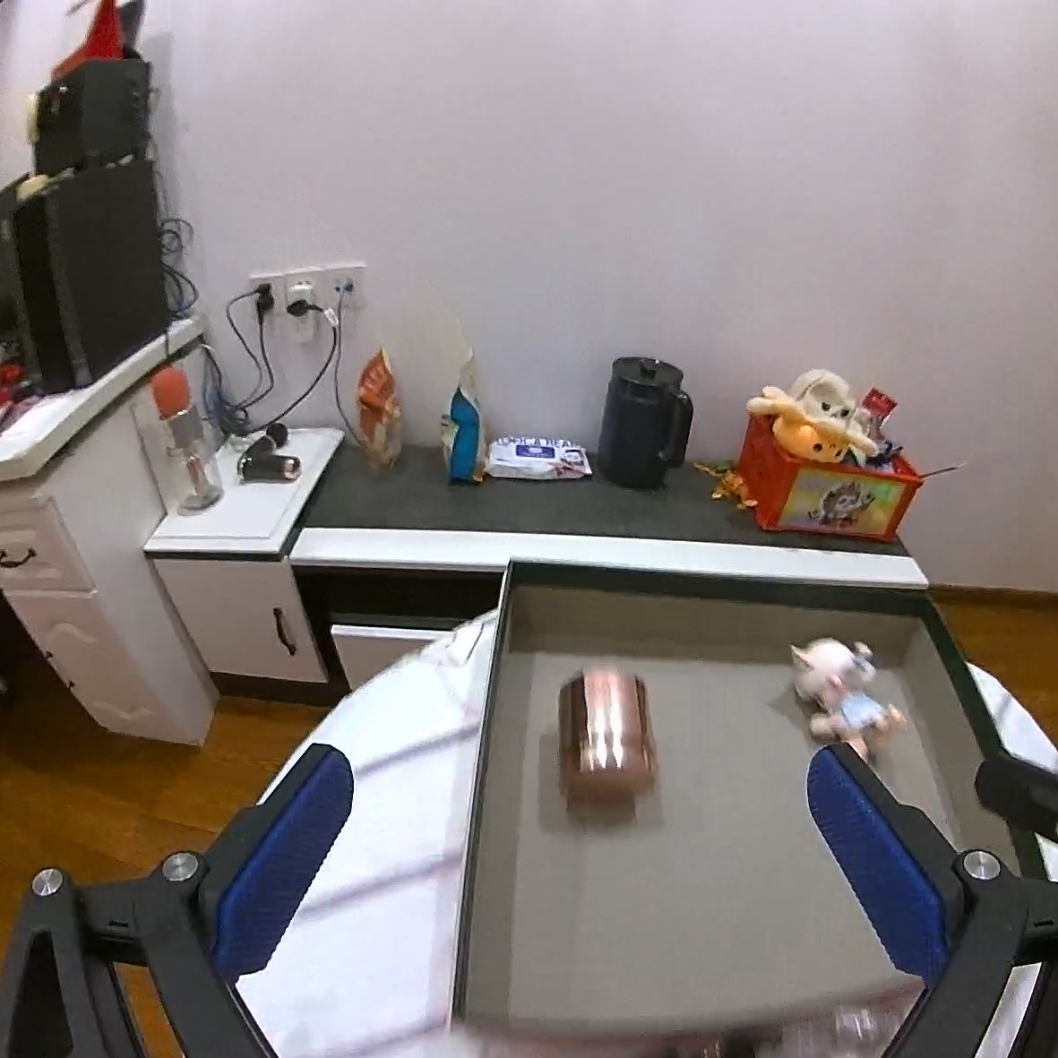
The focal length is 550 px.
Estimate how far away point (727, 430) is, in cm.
110.6
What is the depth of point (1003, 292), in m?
0.836
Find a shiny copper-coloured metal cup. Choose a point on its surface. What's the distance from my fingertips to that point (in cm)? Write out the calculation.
Where the fingertips would meet: pixel (573, 732), depth: about 13.1 cm
Shiny copper-coloured metal cup: pixel (607, 749), depth: about 22.9 cm
Forward = object depth - fingertip depth = 22.9 - 13.1 = 9.8 cm
Right of the fingertips: about 1.4 cm
Down from the fingertips: about 3.4 cm
Distance = sqrt(forward^2 + right^2 + down^2) = sqrt(9.8^2 + 1.4^2 + 3.4^2) = 10.5 cm
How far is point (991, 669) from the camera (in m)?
1.318
